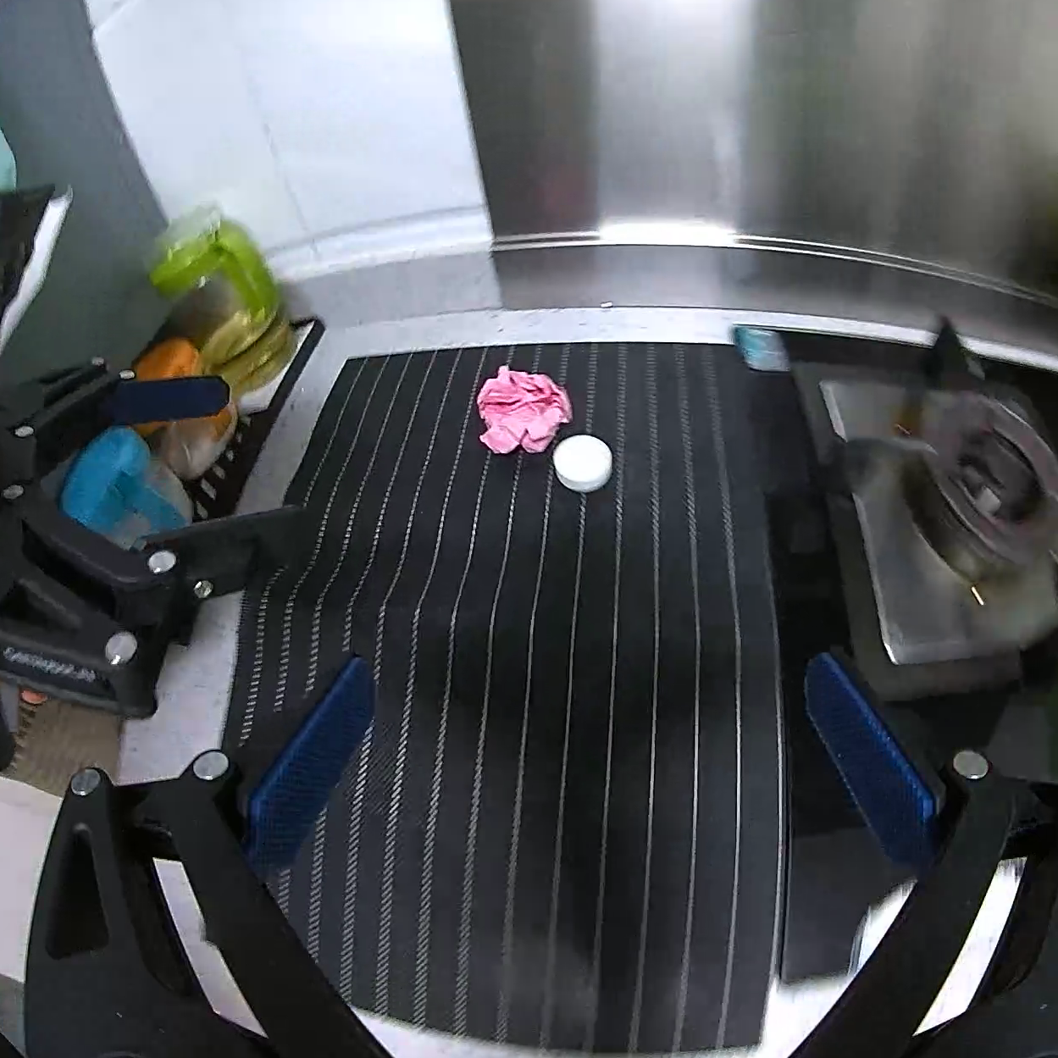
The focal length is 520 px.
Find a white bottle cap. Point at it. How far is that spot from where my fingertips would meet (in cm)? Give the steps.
Where the fingertips would meet: pixel (591, 654), depth ≈ 12.9 cm
White bottle cap: pixel (584, 463), depth ≈ 29.5 cm
Ahead = object depth − fingertip depth = 29.5 − 12.9 = 16.6 cm
Right of the fingertips ≈ -0.3 cm
Down from the fingertips ≈ -6.3 cm
Total distance = √(ahead² + right² + down²) = √(16.6² + (-0.3)² + (-6.3)²) = 17.8 cm
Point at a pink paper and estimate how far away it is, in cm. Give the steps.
Location: (523, 410)
Edges: (479, 411), (570, 406)
Apparent size = √((570 − 479)² + (411 − 406)²) = 91 px
Physical size ≈ 5.5 cm
Distance from the camera = focal length × physical size / apparent size = 520 × 5.5 / 91 = 31.4 cm
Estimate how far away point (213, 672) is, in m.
0.250
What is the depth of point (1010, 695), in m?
0.204
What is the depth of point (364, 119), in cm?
26.2
